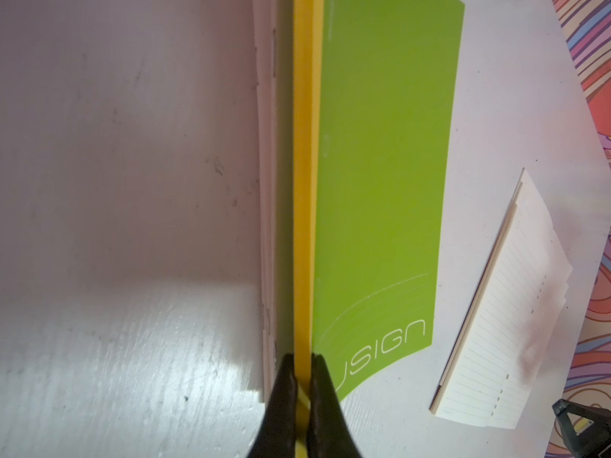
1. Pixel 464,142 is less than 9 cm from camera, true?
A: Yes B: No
B
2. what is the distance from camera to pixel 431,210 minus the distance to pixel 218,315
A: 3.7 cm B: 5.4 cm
B
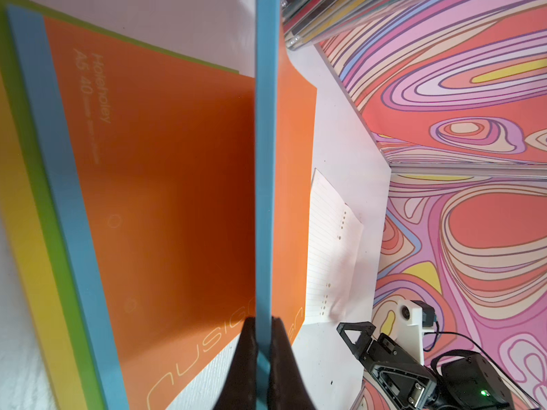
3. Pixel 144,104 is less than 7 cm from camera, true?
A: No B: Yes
A
